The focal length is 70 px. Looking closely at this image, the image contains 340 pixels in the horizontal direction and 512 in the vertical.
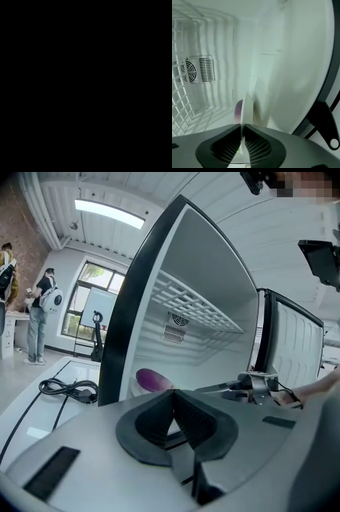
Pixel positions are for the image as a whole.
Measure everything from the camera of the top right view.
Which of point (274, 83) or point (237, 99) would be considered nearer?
point (274, 83)

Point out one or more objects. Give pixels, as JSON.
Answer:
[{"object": "plate", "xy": [245, 108]}]

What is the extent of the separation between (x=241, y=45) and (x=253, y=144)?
243 millimetres

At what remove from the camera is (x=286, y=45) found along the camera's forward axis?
0.277 feet

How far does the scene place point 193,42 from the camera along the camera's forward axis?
167 mm

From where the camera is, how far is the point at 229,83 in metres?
0.25

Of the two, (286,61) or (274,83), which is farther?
(274,83)

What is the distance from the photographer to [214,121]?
21.6 cm

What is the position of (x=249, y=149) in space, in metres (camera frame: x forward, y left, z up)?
(0.084, 0.007, -0.101)

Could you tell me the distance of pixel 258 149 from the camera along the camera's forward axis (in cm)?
6.9

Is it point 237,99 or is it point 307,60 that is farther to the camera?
point 237,99

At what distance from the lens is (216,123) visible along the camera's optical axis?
0.21 metres

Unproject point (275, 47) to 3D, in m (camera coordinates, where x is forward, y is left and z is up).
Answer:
(0.109, -0.032, 0.059)

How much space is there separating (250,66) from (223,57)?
3.68 inches

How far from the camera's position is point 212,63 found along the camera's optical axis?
212 millimetres

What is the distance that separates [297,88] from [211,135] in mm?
104

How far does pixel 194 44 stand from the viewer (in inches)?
6.70

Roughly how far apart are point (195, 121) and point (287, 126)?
30.5 cm
